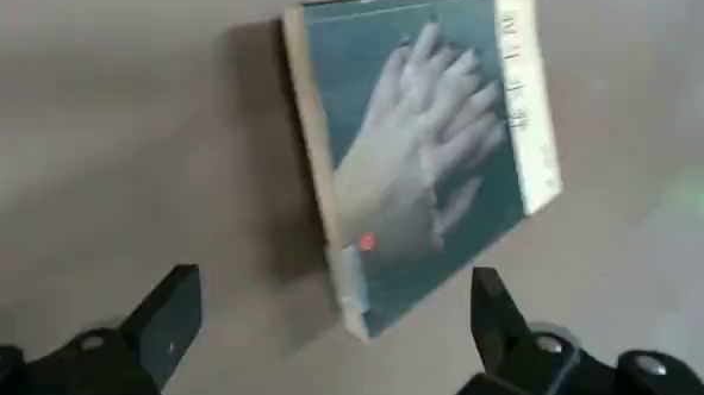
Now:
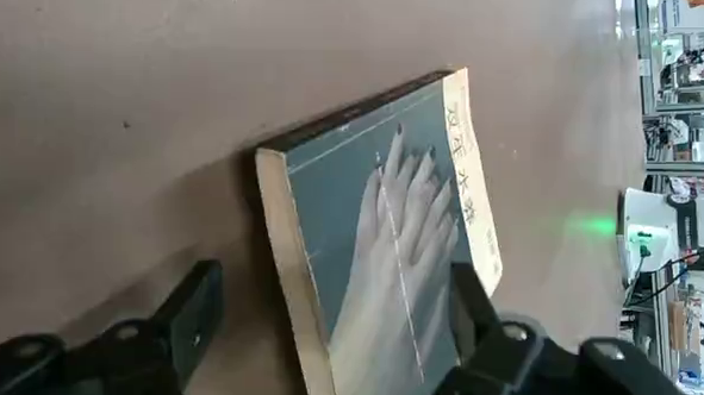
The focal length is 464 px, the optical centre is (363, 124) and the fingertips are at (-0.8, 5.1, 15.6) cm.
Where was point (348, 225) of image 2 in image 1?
[364, 83]
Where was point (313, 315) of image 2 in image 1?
[323, 144]
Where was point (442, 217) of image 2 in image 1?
[483, 113]
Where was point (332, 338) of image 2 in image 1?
[339, 168]
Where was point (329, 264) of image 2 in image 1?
[341, 107]
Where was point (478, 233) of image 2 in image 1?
[530, 143]
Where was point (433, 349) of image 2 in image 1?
[456, 225]
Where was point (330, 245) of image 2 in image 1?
[343, 93]
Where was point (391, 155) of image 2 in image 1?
[422, 38]
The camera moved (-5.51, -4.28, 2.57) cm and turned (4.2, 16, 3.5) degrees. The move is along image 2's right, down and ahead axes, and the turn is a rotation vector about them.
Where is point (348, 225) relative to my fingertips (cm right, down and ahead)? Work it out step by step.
Same point in image 1: (364, 83)
Lens distortion: small
With the camera's turn undone = (364, 83) rotated by (-4.2, -16, -3.5) degrees = (230, 120)
Disparity in x = 230 - 348 = -118 px
Pixels from centre = 230 - 363 = -133 px
Depth = (focal length * move right - pixels from centre * move ahead) / disparity = (464 * (-5.51) - (-133) * 2.57) / (-118) = (-2556.64 - (-341.81)) / (-118) = -2214.83 / (-118) = 18.8 cm
Right of the camera = (x - centre x) * depth / focal length = (348 - 363) * 18.8 / 464 = -0.6 cm
Down from the camera = (y - centre y) * depth / focal length = (225 - 124) * 18.8 / 464 = 4.1 cm
From the fingertips = (right, down, depth) - fingertips = (-0.6, 4.1, 18.8) - (-0.8, 5.1, 15.6) = (0.2, -1.0, 3.2) cm
Between the fingers? no
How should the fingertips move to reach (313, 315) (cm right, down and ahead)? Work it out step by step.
Same point in image 1: (323, 144)
Lens distortion: small
With the camera's turn undone = (323, 144) rotated by (-4.2, -16, -3.5) degrees = (187, 188)
Disparity in y = 188 - 315 = -127 px
Pixels from centre = 188 - 124 = 64 px
Depth = (focal length * move down - pixels from centre * move ahead) / disparity = (464 * (-4.28) - 64 * 2.57) / (-127) = (-1985.92 - 164.48) / (-127) = -2150.4 / (-127) = 16.9 cm
Right of the camera = (x - centre x) * depth / focal length = (313 - 363) * 16.9 / 464 = -1.8 cm
Down from the camera = (y - centre y) * depth / focal length = (315 - 124) * 16.9 / 464 = 7.0 cm
From the fingertips = (right, down, depth) - fingertips = (-1.8, 7.0, 16.9) - (-0.8, 5.1, 15.6) = (-1.0, 1.9, 1.3) cm
Between the fingers? no
